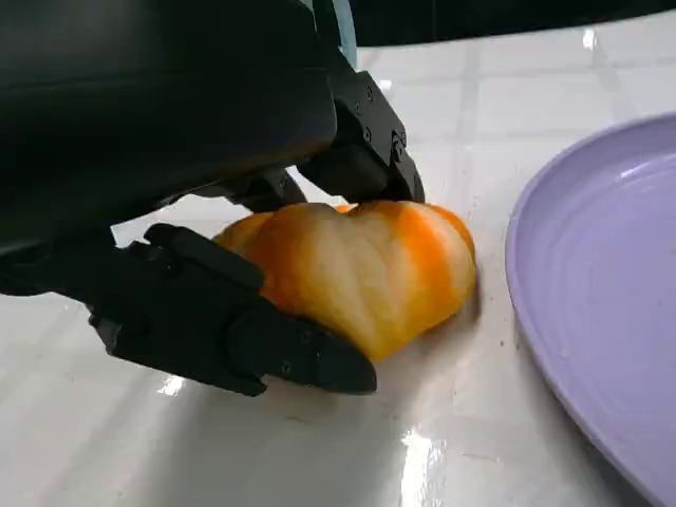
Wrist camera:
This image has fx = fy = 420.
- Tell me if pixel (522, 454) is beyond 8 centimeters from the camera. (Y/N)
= Y.
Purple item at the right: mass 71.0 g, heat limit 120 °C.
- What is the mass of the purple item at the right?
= 71.0 g
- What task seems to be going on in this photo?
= The robot seems to be picking up or placing a food-like item next to a dish.
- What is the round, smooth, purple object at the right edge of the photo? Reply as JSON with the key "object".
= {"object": "plate"}
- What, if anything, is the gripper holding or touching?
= The gripper is holding a yellow and orange item that looks like a bread roll.
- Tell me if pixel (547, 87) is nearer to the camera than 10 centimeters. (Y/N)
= N.
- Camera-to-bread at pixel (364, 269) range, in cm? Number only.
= 12.9
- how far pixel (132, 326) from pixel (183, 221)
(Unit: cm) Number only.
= 18.0
